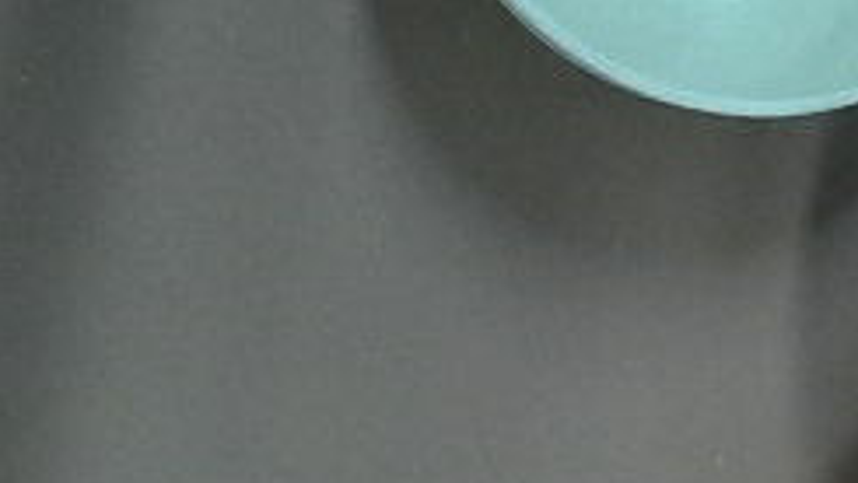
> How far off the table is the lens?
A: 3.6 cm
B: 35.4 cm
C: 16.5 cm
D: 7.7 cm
B
